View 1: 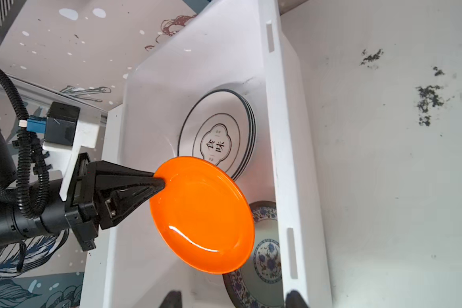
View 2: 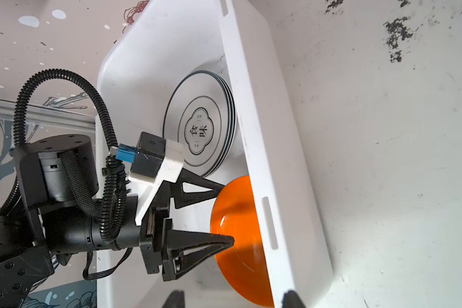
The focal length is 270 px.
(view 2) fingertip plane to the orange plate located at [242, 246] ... 8.6 in
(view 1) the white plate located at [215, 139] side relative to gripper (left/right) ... left
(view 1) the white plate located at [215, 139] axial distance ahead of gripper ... 15.4 in
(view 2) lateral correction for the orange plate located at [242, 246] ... right 0.7 in
